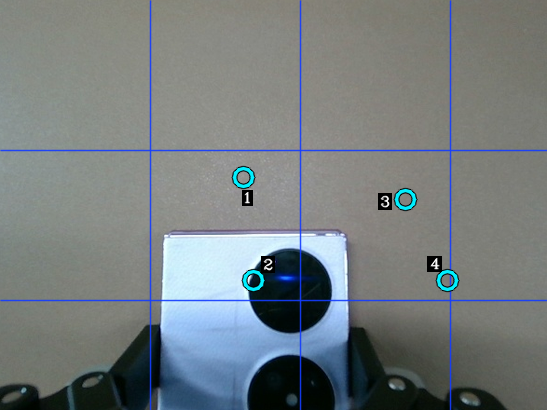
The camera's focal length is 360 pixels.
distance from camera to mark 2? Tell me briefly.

Mark 2 sits about 0.147 m away.

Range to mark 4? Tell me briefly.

I'd say 0.150 m.

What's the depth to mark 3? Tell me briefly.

That's 0.158 m.

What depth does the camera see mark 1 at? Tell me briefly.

0.166 m or so.

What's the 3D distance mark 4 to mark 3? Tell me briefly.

Somewhere around 0.039 m.

